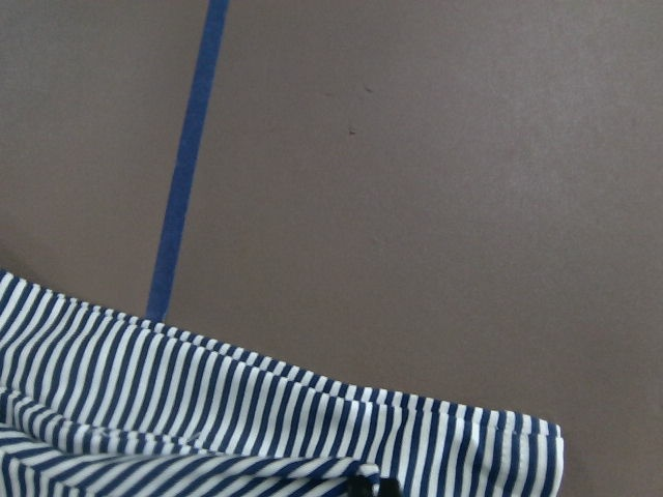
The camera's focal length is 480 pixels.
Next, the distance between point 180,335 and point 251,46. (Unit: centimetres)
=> About 14.0 cm, straight-line.
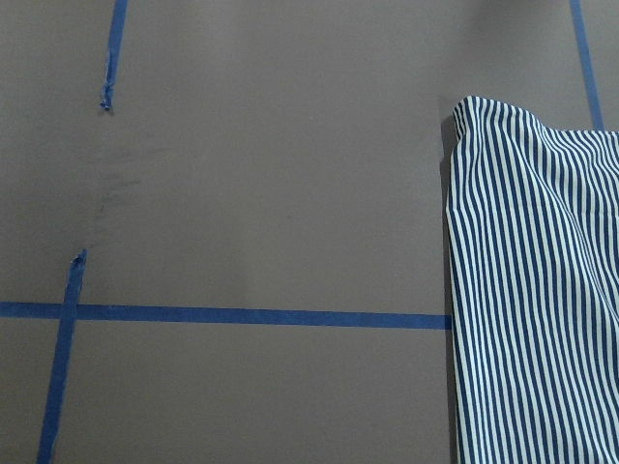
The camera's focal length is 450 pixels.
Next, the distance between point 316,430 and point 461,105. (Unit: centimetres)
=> About 26.4 cm, straight-line.
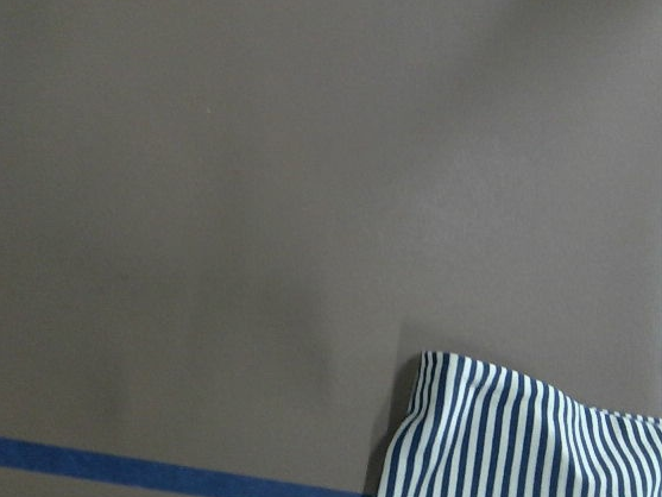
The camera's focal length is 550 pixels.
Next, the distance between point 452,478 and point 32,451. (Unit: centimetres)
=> About 16.0 cm, straight-line.
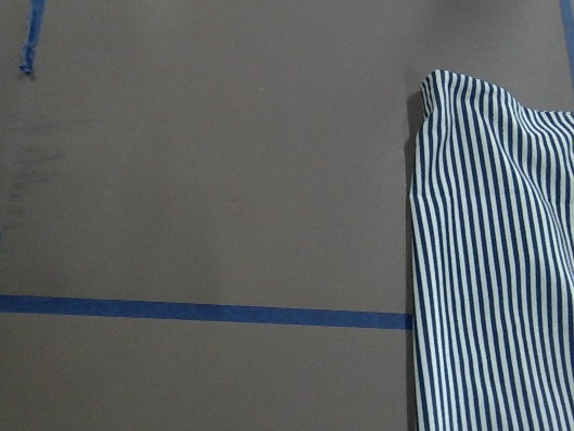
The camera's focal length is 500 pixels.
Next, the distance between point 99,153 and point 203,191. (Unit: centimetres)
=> About 7.1 cm, straight-line.
